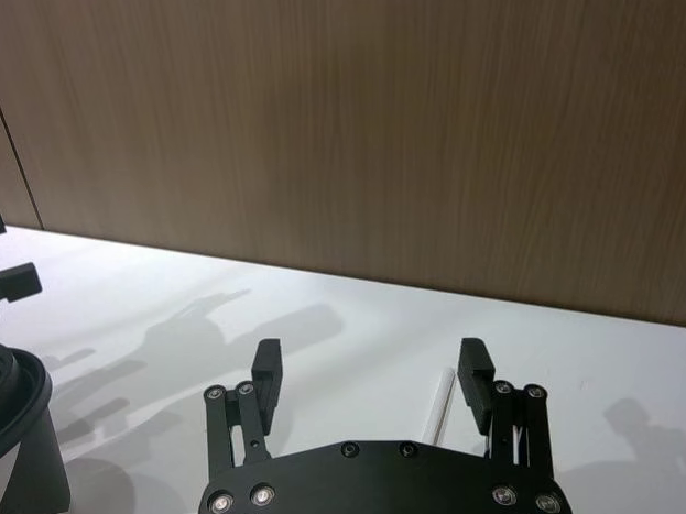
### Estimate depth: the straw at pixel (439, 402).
roughly 31.0 cm

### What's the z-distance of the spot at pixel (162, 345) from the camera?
roughly 37.4 cm

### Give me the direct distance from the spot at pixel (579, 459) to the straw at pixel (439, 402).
roughly 9.2 cm

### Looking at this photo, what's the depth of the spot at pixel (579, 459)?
roughly 26.6 cm

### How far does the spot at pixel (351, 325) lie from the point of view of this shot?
roughly 39.3 cm

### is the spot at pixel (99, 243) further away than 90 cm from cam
no

